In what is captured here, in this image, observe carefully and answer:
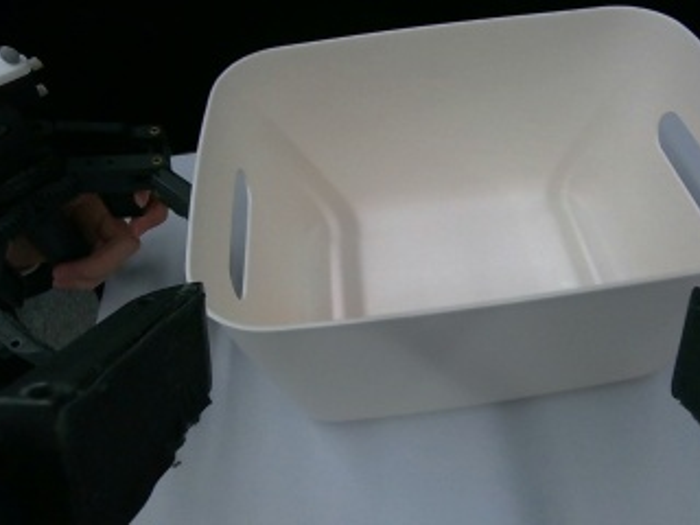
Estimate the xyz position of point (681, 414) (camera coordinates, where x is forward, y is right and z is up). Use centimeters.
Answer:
(27.5, 20.5, -9.4)

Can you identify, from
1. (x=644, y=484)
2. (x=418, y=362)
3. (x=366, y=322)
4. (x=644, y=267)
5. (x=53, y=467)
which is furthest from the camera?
(x=644, y=267)

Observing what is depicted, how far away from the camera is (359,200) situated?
1.246 feet

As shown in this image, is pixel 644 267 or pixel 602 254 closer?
pixel 644 267

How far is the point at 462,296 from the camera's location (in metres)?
0.34

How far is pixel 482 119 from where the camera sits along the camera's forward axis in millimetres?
329

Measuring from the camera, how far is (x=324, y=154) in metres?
0.34

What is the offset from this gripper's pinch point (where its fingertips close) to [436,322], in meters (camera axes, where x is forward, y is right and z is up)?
(0.064, 0.013, -0.016)

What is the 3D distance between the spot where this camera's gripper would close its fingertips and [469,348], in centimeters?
10.1

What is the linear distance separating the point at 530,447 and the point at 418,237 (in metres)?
0.17

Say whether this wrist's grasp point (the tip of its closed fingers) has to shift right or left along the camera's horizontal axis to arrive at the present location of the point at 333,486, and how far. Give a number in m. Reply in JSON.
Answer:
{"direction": "left", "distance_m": 0.028}

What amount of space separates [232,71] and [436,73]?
0.12 m

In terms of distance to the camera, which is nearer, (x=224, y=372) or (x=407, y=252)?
(x=224, y=372)

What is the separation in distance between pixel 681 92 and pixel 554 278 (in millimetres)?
143

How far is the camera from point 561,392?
0.962ft

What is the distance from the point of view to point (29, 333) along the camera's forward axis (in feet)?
0.72

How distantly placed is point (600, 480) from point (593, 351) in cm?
9.7

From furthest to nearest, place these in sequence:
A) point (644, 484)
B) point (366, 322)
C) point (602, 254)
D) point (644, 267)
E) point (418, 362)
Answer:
1. point (602, 254)
2. point (644, 267)
3. point (644, 484)
4. point (418, 362)
5. point (366, 322)

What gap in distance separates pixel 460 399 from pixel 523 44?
218 mm

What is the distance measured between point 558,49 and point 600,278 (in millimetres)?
160

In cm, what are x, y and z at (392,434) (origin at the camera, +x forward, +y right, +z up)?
(29.4, 2.7, -10.7)

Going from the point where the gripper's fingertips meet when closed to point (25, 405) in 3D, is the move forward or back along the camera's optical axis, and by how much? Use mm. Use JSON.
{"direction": "back", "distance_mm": 56}

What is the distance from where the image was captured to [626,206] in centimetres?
32.0

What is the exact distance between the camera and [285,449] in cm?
29.9

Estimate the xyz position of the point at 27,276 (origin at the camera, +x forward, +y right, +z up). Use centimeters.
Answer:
(32.2, -20.5, -0.9)

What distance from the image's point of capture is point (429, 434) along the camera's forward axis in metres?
0.29

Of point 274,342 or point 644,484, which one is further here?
point 644,484
